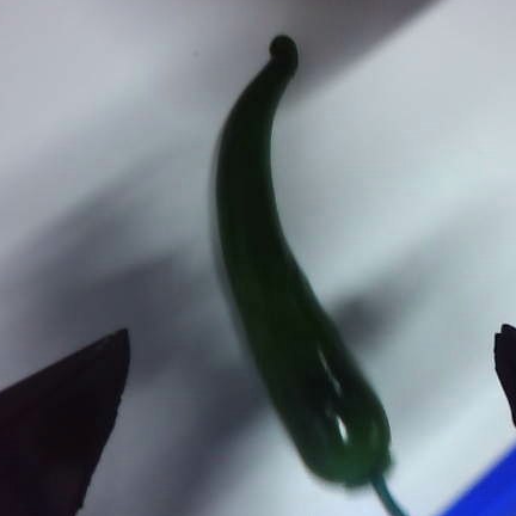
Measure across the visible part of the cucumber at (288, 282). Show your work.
Actual size ~ 14.6 cm
Opposite edges: (242, 91), (338, 485)
Apparent size = sqrt((338 - 242)**2 + (485 - 91)**2) = 406 px
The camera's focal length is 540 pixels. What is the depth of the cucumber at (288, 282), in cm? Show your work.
Depth = focal length * actual size / apparent size = 540 * 14.6 / 406 = 19.4 cm
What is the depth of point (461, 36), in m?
0.241
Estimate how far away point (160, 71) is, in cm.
22.1
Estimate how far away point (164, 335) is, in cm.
21.1
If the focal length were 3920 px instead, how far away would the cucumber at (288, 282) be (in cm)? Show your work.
Depth = focal length * actual size / apparent size = 3920 * 14.6 / 406 = 141.0 cm
